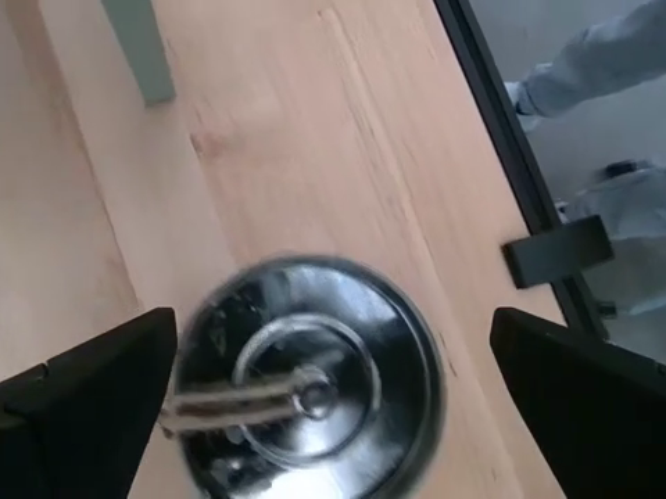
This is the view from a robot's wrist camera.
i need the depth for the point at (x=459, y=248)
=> 25.3 cm
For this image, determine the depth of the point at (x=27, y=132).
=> 20.2 cm
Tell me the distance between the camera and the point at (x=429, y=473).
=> 22.5 cm
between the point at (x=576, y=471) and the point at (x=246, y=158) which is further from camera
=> the point at (x=246, y=158)
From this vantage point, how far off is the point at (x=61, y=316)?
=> 19.2 cm
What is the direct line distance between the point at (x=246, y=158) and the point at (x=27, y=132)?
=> 10.5 cm
